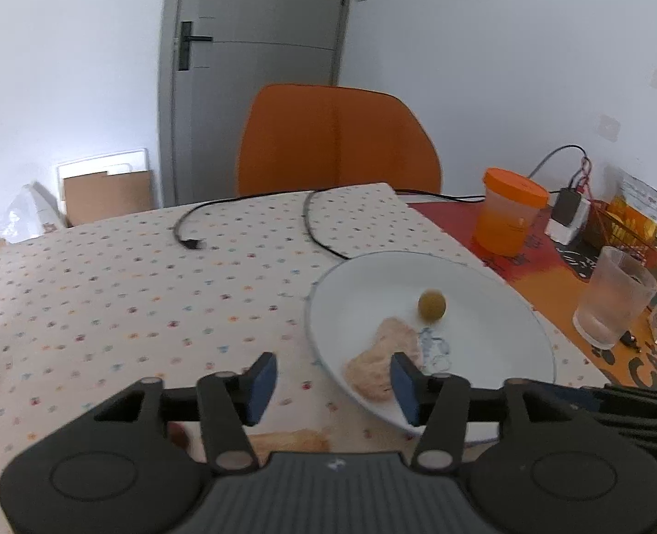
<question>So how far away from us is the white plate at column 477, row 340 in this picture? Measure in millimeters.</question>
<answer>about 285 millimeters</answer>
<question>Order the small yellow-green round fruit at column 432, row 306 and the orange chair at column 339, row 142 by distance to the camera: which is closest?</question>
<answer>the small yellow-green round fruit</answer>
<question>At what distance from the camera does the dotted tablecloth at column 132, row 294 appear? Measure in millimeters.</question>
<answer>about 289 millimeters</answer>
<question>I'd like to know how much farther the surface at column 79, row 182 is than the orange-lidded jar at column 507, row 213 from where the camera is. Measure in millimeters.</question>
<answer>about 797 millimeters</answer>
<question>Could you check if the surface at column 99, row 399 is closer to the camera than 100 millimeters?</question>
<answer>no</answer>
